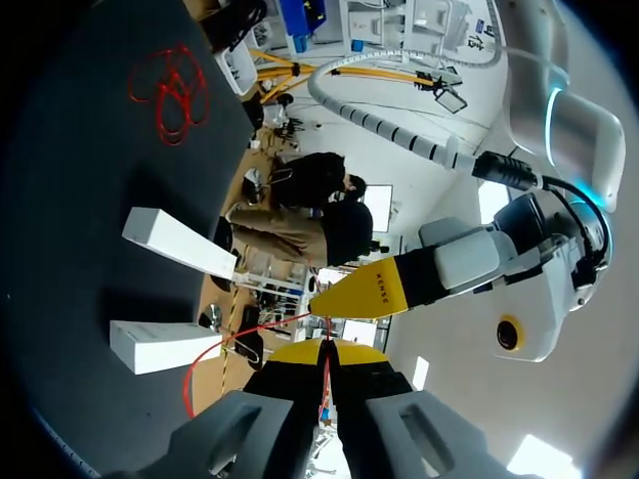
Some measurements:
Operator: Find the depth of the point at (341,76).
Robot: approximately 1.8 m
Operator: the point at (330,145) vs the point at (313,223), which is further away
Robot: the point at (330,145)
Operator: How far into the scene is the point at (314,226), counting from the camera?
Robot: approximately 1.5 m
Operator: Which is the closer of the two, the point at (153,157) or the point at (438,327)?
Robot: the point at (153,157)
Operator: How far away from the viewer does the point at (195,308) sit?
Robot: approximately 0.5 m
